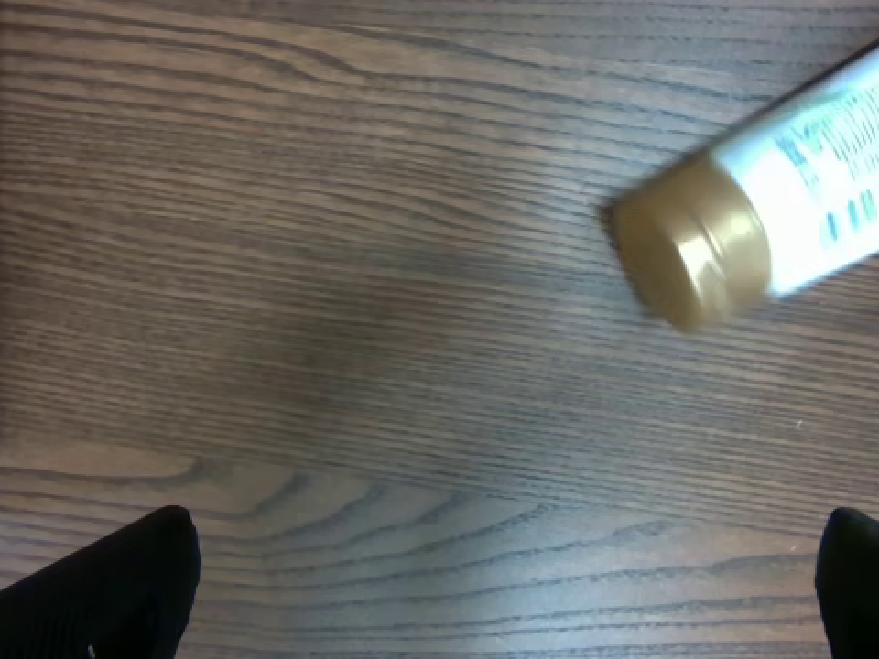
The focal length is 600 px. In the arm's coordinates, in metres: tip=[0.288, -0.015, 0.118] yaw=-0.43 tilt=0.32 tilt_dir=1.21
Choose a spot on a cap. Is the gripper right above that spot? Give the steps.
Cap: at (693, 240)
Going straight down, the gripper lands at: (503, 374)
Gap right in the picture ≈ 0.055 m
Gap up in the picture ≈ 0.050 m
Picture right, in the arm's axes = (cos(yaw), sin(yaw)) = (cos(-0.43), sin(-0.43)) = (0.909, -0.417)
Picture up, in the arm's axes = (-sin(yaw), cos(yaw)) = (0.417, 0.909)
Move = gap right × picture right + gap up × picture up = 0.055 × (0.909, -0.417) + 0.050 × (0.417, 0.909) = (0.071, 0.023) m
Goal = tip + move = (0.288, -0.015) + (0.071, 0.023) = (0.359, 0.008) m
Distance to move = √(0.071² + 0.023²) = 0.075 m
Lined up (within 0.02 m)? 0.075 ≥ 0.02, so no
